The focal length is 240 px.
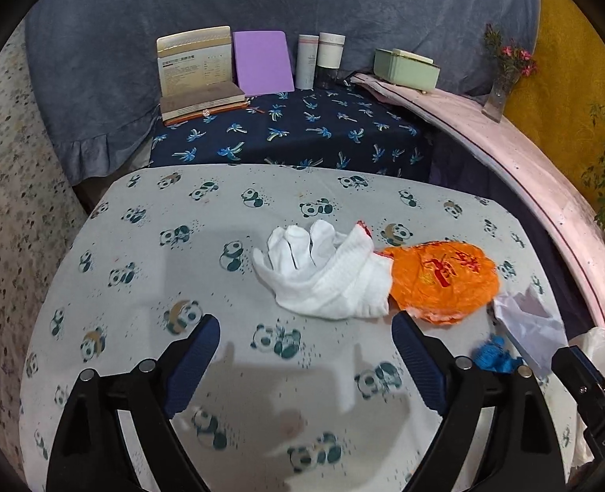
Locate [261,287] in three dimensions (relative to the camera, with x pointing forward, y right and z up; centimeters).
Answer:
(19.7, -3.4, -3.5)

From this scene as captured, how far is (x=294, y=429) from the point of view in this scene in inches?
5.03

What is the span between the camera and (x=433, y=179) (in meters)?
0.677

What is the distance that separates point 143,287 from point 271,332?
0.126 m

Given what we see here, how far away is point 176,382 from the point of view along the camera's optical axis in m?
0.066

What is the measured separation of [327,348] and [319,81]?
0.798 m

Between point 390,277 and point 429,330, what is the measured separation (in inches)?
2.47

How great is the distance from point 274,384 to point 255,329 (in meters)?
0.044

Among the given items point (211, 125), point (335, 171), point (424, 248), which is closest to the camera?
point (424, 248)

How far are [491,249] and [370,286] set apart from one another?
205 mm

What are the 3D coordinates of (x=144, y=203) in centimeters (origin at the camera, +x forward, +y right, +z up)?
(25.8, -20.1, 5.4)

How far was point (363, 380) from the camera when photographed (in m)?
0.152

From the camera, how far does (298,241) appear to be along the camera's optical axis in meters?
0.205

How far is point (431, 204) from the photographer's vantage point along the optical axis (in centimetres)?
28.1

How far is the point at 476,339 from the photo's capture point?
6.70 inches

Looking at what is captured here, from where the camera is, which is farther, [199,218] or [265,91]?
[265,91]

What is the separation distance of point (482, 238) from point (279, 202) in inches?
10.37

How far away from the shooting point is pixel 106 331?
0.153 meters

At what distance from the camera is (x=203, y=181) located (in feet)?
0.945

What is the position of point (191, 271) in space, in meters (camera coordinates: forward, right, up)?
(0.203, -0.100, -0.023)

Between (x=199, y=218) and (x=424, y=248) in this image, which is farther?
(x=199, y=218)

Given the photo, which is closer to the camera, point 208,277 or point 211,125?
point 208,277

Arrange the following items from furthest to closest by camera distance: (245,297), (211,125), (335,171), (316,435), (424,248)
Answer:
(211,125) > (335,171) > (424,248) > (245,297) > (316,435)
